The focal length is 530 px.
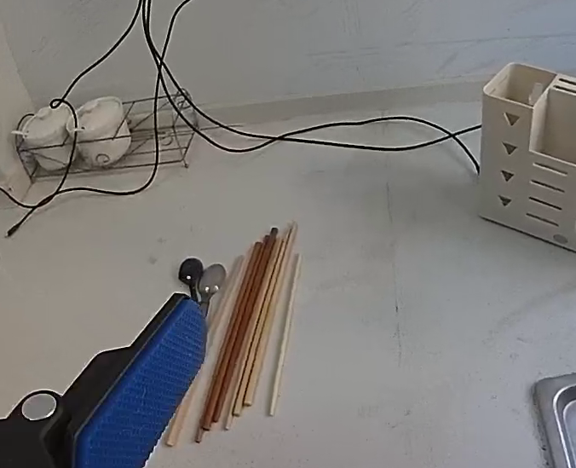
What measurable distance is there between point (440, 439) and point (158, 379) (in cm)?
37.3

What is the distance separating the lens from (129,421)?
0.09 meters

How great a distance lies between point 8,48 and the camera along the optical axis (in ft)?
2.52

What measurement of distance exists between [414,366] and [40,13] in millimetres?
739

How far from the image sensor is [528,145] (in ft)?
1.50

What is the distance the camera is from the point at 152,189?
746 millimetres

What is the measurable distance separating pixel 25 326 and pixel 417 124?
2.003 feet

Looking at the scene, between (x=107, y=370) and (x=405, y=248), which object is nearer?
(x=107, y=370)

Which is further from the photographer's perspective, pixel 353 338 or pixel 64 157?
pixel 64 157

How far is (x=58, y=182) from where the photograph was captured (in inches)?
31.98

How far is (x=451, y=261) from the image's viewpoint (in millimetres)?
542

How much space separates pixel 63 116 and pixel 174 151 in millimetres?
197

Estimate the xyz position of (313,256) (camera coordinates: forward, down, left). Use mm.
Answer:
(593, 25, -29)

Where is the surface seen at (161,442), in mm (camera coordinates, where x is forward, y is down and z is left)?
(465, 199, 129)

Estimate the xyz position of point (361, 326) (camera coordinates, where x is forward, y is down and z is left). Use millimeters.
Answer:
(511, 92, -70)

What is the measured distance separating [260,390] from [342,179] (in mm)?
308

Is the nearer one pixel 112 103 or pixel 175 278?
pixel 175 278

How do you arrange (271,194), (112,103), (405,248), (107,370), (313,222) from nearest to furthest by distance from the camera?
(107,370) → (405,248) → (313,222) → (271,194) → (112,103)

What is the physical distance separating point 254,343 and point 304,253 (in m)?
0.13

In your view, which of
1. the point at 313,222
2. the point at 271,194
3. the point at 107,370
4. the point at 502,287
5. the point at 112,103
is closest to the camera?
the point at 107,370

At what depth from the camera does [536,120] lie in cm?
44.6

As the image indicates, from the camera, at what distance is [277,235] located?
2.057 feet

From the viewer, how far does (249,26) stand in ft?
2.33
